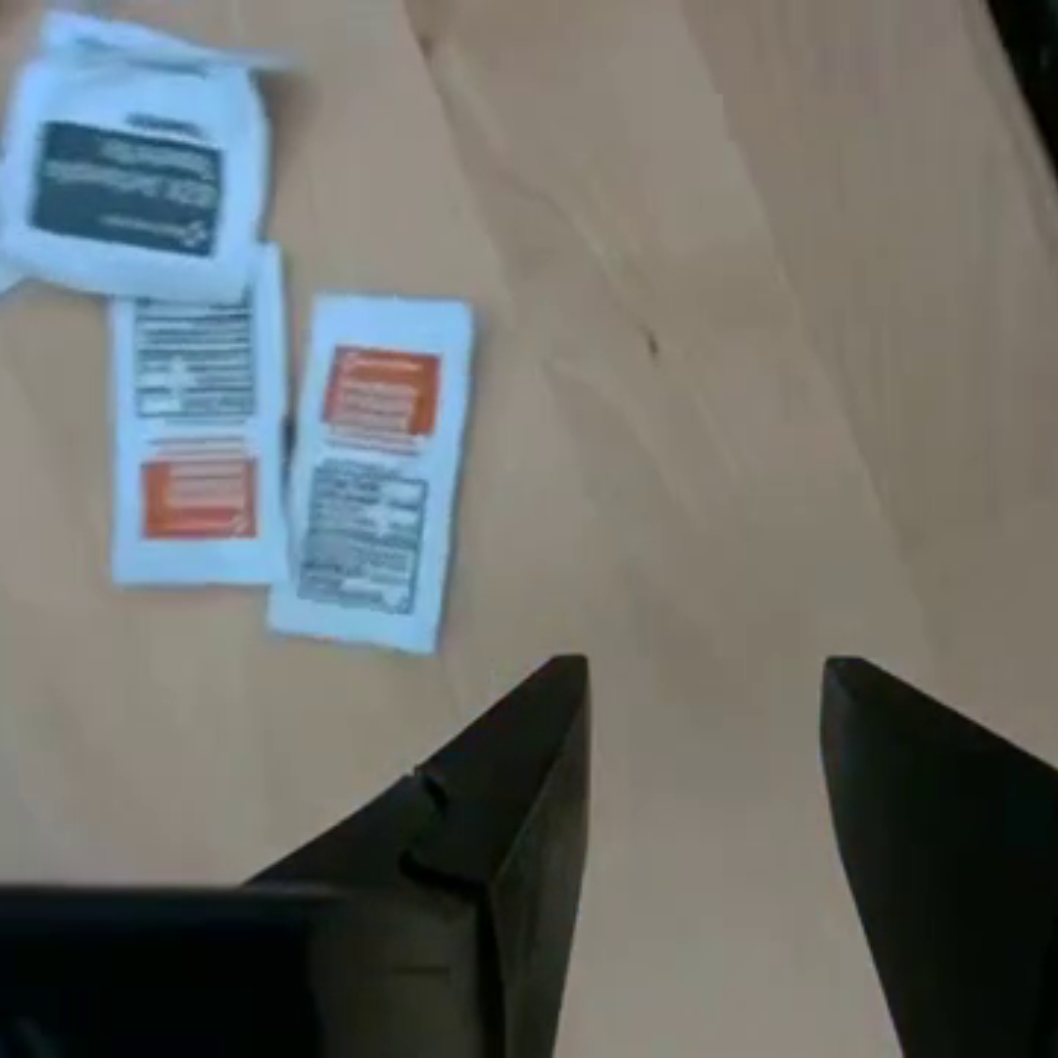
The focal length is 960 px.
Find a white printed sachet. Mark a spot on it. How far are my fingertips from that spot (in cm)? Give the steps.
Where the fingertips would meet: at (678, 705), depth ≈ 11.0 cm
White printed sachet: at (389, 351), depth ≈ 16.0 cm
Ahead = object depth − fingertip depth = 16.0 − 11.0 = 5.0 cm
Right of the fingertips ≈ -4.4 cm
Down from the fingertips ≈ -5.1 cm
Total distance = √(ahead² + right² + down²) = √(5.0² + (-4.4)² + (-5.1)²) = 8.4 cm
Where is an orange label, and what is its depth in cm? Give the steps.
Location: (201, 489)
Edges: (198, 459), (198, 539)
Size in the image = 539 − 459 = 80 px
True size ≈ 1.4 cm
Distance = focal length × true size / size in the image = 960 × 1.4 / 80 = 16.8 cm
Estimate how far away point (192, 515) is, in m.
0.164
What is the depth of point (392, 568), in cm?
16.0
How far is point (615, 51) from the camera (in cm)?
15.7
